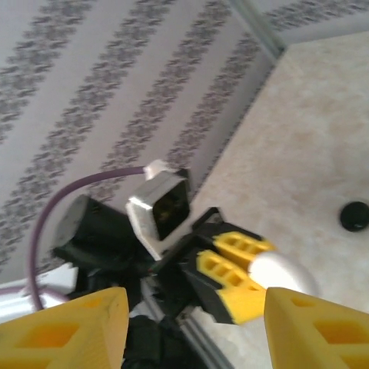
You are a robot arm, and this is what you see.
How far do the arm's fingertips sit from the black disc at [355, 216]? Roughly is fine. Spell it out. forty-three centimetres
